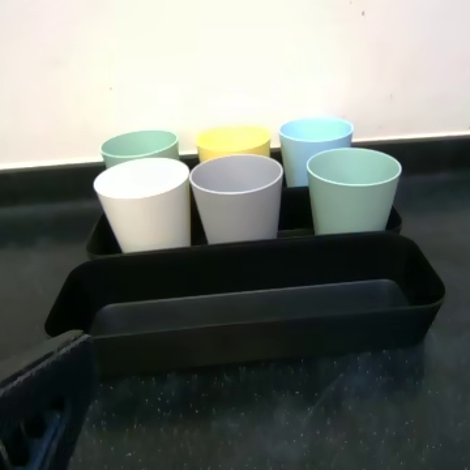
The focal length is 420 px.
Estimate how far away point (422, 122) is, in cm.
49.9
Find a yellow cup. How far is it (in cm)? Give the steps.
Location: (218, 141)
Edges: (197, 145), (268, 139)
Size in the image = √((268 − 197)² + (145 − 139)²) = 71 px
Real size ≈ 6.8 cm
Depth = focal length × real size / size in the image = 420 × 6.8 / 71 = 40.2 cm
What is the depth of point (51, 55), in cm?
42.8
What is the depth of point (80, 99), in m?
0.453
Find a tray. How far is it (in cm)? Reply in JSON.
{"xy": [333, 294], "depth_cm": 33.9}
